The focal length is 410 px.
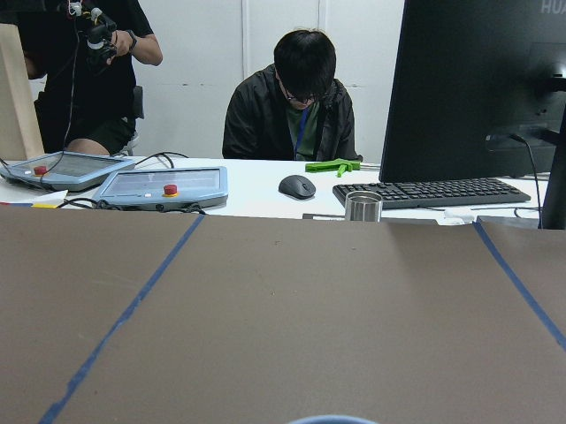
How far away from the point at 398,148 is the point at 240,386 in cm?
44.7

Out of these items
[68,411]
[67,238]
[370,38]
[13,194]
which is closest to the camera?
[68,411]

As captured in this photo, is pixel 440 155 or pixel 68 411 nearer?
pixel 68 411

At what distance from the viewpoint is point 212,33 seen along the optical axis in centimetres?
231.8

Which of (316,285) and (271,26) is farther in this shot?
(271,26)

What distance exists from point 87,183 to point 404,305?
0.859 m

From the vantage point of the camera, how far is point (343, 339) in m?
0.362

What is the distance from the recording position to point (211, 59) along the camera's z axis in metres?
2.371

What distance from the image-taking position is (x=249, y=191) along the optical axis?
1017 mm

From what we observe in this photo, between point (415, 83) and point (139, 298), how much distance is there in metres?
0.469

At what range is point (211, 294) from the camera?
0.427 m

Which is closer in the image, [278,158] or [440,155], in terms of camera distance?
[440,155]

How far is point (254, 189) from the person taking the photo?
1024mm

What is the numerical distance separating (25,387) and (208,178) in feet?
2.410

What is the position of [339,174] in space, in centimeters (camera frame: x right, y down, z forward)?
(15.2, -10.0, 113.1)

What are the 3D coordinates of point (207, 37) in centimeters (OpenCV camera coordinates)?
(-43.7, -98.8, 233.0)

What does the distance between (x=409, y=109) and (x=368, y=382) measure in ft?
1.388

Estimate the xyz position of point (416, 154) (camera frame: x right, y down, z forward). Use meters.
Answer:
(0.207, -0.089, 0.642)

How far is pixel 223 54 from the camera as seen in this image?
2350 mm

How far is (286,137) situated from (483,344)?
114.5 centimetres

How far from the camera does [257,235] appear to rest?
557mm

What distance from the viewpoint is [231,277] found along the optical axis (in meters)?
0.457

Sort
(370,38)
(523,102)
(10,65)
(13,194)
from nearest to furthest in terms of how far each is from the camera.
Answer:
(523,102), (13,194), (10,65), (370,38)
